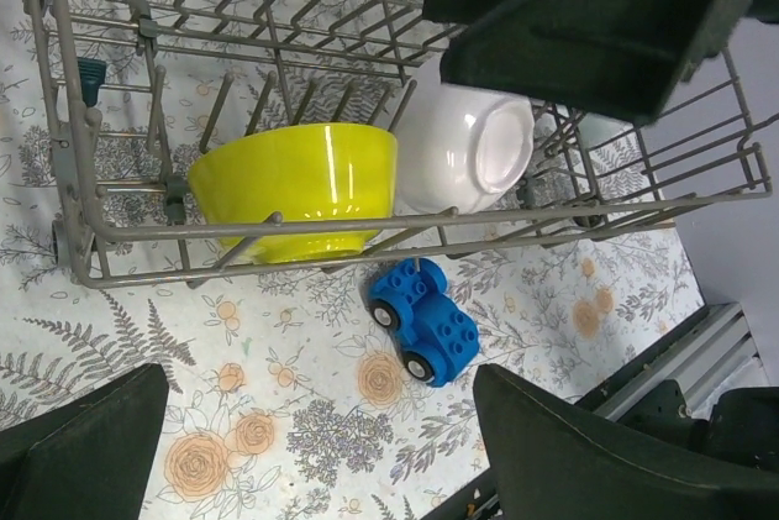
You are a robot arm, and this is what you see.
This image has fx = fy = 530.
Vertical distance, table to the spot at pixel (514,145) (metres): 0.12
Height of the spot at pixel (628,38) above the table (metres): 0.25
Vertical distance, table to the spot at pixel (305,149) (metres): 0.14
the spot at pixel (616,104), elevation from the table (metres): 0.23
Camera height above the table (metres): 0.33
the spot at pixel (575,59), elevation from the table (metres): 0.23
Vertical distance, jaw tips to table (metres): 0.20
